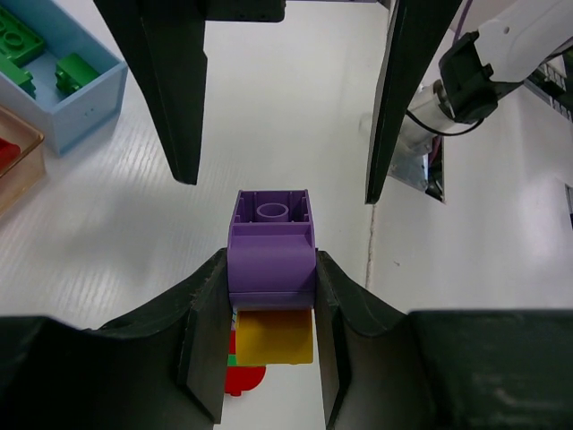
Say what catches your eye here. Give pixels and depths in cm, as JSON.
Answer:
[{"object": "purple plastic brick", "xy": [271, 246], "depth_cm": 12.8}, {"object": "light blue plastic bin", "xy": [85, 103], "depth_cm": 26.6}, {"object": "flat yellow plastic brick", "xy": [275, 337], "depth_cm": 14.0}, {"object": "tan-peach bin", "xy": [20, 172], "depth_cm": 24.9}]

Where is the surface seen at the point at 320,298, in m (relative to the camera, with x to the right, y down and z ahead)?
(0.010, 0.027, 0.112)

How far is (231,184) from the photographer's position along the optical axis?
0.373 metres

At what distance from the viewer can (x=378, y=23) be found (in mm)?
592

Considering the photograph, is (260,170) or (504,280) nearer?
(260,170)

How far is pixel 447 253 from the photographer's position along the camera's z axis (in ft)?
1.643

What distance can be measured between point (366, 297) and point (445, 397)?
0.197ft

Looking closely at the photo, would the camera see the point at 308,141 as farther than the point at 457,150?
No

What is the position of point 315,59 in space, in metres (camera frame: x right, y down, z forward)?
(0.036, -0.219, 0.491)

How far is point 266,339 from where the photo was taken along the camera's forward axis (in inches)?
5.51

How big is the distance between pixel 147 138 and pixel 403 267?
0.338 m

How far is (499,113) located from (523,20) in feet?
1.341

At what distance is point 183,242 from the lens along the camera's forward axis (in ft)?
1.088

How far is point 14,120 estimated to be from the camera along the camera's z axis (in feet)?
0.794

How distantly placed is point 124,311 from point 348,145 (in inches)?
13.09

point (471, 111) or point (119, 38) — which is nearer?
point (119, 38)

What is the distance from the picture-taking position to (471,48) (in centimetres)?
39.4

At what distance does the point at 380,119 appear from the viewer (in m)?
0.123
